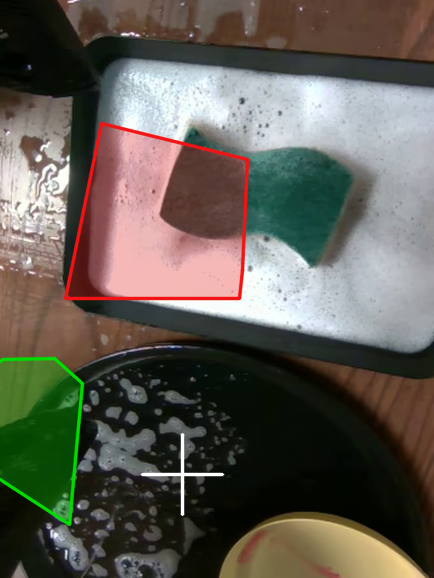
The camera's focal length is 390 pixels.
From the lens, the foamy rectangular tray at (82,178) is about 28 cm away.
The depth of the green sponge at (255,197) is 26 cm.
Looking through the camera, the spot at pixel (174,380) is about 33 cm away.
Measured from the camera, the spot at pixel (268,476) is 34 cm away.
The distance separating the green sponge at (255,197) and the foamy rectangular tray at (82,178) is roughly 13 cm.
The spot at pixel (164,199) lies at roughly 27 cm from the camera.
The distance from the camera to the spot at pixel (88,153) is 28 cm.
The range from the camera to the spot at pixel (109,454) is 36 cm.
